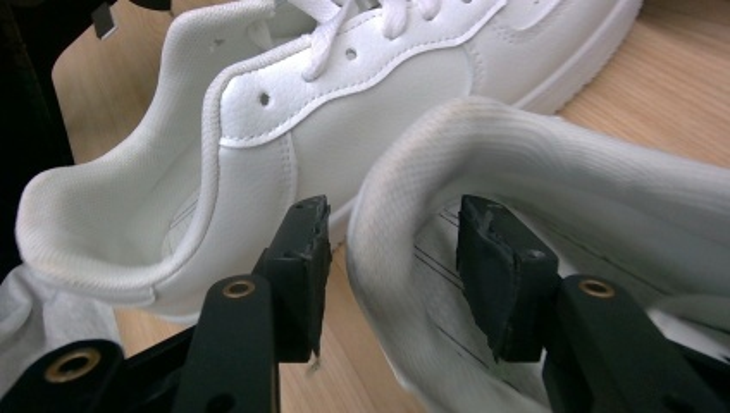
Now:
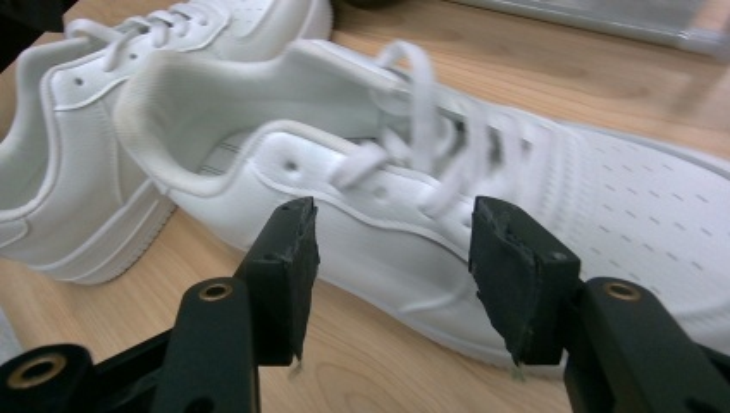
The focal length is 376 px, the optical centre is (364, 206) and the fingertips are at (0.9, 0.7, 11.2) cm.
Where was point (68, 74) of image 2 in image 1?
[249, 84]
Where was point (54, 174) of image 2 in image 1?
[200, 233]
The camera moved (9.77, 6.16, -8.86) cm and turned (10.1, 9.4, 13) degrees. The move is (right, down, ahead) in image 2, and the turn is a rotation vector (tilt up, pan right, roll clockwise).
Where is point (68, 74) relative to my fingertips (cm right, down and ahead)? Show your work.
Match in image 1: (249, 84)
Lens distortion: small
Without the rotation = (249, 84) rotated by (-10.1, -9.4, -13) degrees = (165, 184)
Shift in y = 184 − 74 = 110 px
Pixels from centre = 184 − 206 = -22 px
Depth = (focal length × move down − pixels from centre × move ahead) / shift = (376 × 6.16 − (-22) × (-8.86)) / 110 = (2316.16 − 194.92) / 110 = 2121.24 / 110 = 19.3 cm
Right of the camera ≈ -15.4 cm
Down from the camera ≈ -6.8 cm
Offset = (right, down, depth) − fingertips = (-15.4, -6.8, 19.3) − (0.9, 0.7, 11.2) = (-16.3, -7.5, 8.1) cm
Is that point where the fingertips would close? no
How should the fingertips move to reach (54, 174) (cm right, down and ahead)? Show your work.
Match in image 1: (200, 233)
Lens distortion: small
Without the rotation = (200, 233) rotated by (-10.1, -9.4, -13) degrees = (132, 356)
Shift in y = 356 − 174 = 182 px
Pixels from centre = 356 − 206 = 150 px
Depth = (focal length × move down − pixels from centre × move ahead) / shift = (376 × 6.16 − 150 × (-8.86)) / 182 = (2316.16 − (-1329)) / 182 = 3645.16 / 182 = 20.0 cm
Right of the camera ≈ -16.7 cm
Down from the camera ≈ -1.7 cm
Offset = (right, down, depth) − fingertips = (-16.7, -1.7, 20.0) − (0.9, 0.7, 11.2) = (-17.6, -2.4, 8.8) cm
Is that point where the fingertips would close? no
